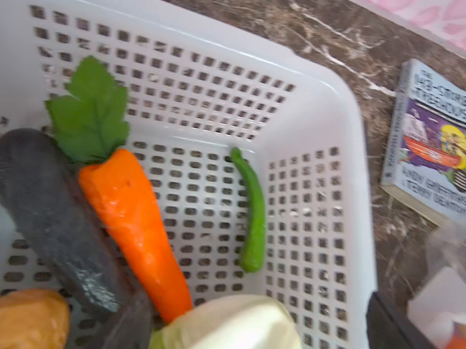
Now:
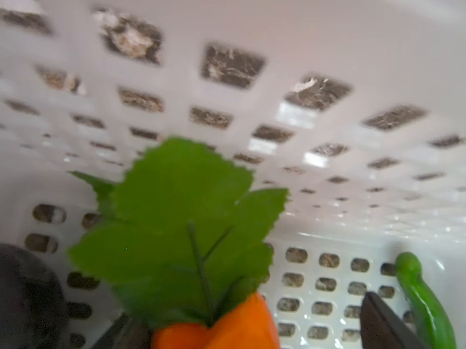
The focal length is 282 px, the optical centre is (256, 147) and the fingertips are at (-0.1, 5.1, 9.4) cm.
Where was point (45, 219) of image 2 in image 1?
[44, 130]
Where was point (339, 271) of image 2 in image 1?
[202, 159]
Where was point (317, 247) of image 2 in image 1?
[189, 147]
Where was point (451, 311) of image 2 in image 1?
[260, 174]
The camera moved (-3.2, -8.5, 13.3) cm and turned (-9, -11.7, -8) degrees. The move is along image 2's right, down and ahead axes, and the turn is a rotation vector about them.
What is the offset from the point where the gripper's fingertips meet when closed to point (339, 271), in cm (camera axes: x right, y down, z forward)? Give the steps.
Same point in image 1: (202, 159)
Lens distortion: small
Corrected for the turn = (202, 159) rotated by (9, 11.7, 8) degrees = (262, 111)
Disparity in y = 111 - 271 = -160 px
Pixels from centre = 111 - 147 = -36 px
Depth = (focal length * move down - pixels from centre * move ahead) / disparity = (282 * (-8.5) - (-36) * 13.3) / (-160) = (-2397 - (-478.8)) / (-160) = -1918.2 / (-160) = 12.0 cm
Right of the camera ≈ 3.6 cm
Down from the camera ≈ 5.0 cm
Offset = (right, down, depth) - fingertips = (3.6, 5.0, 12.0) - (-0.1, 5.1, 9.4) = (3.7, -0.1, 2.6) cm
If I closed now, would that point be between the fingertips? no
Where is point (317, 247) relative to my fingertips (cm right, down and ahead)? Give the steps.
Same point in image 1: (189, 147)
Lens distortion: small
Corrected for the turn = (189, 147) rotated by (9, 11.7, 8) degrees = (251, 98)
Disparity in y = 98 - 247 = -149 px
Pixels from centre = 98 - 147 = -49 px
Depth = (focal length * move down - pixels from centre * move ahead) / disparity = (282 * (-8.5) - (-49) * 13.3) / (-149) = (-2397 - (-651.7)) / (-149) = -1745.3 / (-149) = 11.7 cm
Right of the camera ≈ 2.6 cm
Down from the camera ≈ 3.9 cm
Offset = (right, down, depth) - fingertips = (2.6, 3.9, 11.7) - (-0.1, 5.1, 9.4) = (2.7, -1.2, 2.3) cm
If I closed now, would that point be between the fingertips? no
